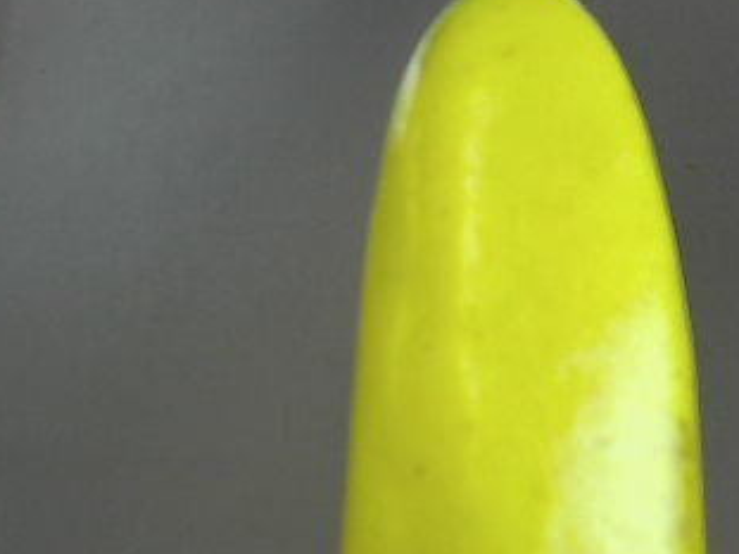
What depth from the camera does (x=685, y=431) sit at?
0.336 feet

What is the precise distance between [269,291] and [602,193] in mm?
367

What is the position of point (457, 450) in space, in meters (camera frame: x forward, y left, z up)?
(0.099, -0.008, -0.016)

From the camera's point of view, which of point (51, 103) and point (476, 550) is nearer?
point (476, 550)

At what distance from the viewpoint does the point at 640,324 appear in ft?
0.34

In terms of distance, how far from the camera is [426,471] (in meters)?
0.10

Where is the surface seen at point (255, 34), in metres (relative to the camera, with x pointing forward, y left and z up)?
(0.528, 0.054, 0.114)

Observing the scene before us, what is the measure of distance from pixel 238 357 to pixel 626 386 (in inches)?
14.81

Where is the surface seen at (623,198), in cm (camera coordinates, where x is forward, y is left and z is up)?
(11.2, -2.6, 0.8)

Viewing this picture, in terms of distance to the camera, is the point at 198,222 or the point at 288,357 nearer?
the point at 288,357

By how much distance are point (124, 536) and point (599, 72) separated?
39.1 centimetres

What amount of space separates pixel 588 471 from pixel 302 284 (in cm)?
37.0

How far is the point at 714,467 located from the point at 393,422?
276mm

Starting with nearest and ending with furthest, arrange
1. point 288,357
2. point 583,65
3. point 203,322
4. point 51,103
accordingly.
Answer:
point 583,65
point 288,357
point 203,322
point 51,103

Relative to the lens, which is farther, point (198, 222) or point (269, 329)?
point (198, 222)

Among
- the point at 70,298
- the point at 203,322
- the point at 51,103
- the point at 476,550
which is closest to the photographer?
the point at 476,550

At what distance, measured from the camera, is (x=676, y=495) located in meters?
0.10

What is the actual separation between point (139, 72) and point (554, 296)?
0.49m

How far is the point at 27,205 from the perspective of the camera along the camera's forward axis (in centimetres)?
57.2

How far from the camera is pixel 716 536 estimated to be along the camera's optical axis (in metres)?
0.34

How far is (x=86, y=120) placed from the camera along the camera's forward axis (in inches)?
22.45

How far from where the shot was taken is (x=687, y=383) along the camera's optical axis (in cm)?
10.5

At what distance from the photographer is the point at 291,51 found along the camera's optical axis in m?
0.51
